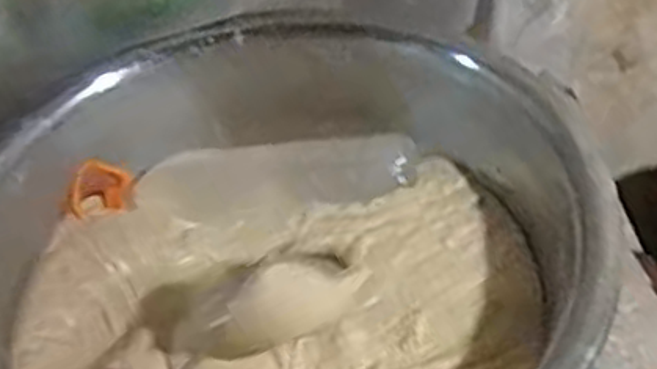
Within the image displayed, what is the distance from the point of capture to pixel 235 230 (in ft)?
3.177

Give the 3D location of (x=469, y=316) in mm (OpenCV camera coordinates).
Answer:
(128, 120, 861)

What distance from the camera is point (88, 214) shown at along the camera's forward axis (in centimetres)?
101.4

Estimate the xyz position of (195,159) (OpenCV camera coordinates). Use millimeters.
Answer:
(-144, -27, 1028)

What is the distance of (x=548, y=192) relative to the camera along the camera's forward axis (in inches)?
36.75

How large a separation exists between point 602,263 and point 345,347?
241 millimetres

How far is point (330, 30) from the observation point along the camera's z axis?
1.044 meters

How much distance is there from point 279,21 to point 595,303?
0.484 meters

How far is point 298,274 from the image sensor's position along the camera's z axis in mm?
769

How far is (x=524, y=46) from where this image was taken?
1.013m

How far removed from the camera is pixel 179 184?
1.014m

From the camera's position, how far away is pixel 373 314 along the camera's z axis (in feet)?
2.879

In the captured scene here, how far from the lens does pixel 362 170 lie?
3.260 ft

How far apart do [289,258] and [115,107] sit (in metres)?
0.370

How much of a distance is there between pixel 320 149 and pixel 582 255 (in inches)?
13.00

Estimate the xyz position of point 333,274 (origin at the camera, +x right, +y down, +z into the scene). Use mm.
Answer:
(4, 74, 781)
